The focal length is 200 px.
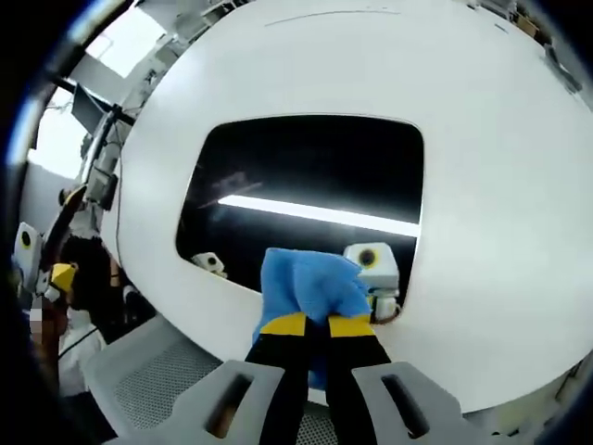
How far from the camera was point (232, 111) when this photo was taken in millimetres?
199

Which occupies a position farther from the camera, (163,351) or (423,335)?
(163,351)

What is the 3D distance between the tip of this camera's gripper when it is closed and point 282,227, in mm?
66

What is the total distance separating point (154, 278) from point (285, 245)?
0.683 feet

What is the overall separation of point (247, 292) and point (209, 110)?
0.806 ft

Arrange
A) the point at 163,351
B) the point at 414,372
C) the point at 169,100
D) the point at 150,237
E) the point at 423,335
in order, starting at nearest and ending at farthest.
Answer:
the point at 414,372
the point at 423,335
the point at 163,351
the point at 150,237
the point at 169,100

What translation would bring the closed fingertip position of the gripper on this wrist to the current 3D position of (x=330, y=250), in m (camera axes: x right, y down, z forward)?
(0.004, -0.038, 0.008)

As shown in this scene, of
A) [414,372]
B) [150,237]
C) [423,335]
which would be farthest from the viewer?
[150,237]

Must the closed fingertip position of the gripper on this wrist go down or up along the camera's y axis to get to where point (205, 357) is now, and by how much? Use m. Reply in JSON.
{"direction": "down", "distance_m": 0.089}

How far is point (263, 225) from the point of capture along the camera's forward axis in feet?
0.50

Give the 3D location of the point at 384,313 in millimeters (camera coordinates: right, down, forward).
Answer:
(51, 59, 116)

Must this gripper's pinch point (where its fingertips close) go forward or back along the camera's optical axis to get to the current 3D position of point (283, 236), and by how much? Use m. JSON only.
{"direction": "forward", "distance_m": 0.019}

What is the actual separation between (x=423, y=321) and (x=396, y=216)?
0.08 metres

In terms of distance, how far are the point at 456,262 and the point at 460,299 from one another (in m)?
0.03

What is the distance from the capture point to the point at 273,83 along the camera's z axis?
189 mm

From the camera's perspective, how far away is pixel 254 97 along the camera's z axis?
0.19 meters

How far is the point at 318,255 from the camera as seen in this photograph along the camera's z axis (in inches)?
4.37

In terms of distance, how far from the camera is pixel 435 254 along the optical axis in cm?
11.7

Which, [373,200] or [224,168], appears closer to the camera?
[373,200]

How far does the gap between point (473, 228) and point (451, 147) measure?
69mm

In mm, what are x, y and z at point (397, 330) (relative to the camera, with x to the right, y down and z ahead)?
(64, 75, 116)

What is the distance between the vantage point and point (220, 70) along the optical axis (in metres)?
0.24

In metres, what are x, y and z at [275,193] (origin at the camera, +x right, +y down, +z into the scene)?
(-0.026, -0.027, 0.155)

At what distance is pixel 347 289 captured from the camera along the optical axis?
105 mm

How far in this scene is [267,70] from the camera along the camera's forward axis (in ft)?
0.65

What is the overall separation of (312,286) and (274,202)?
7.8 cm
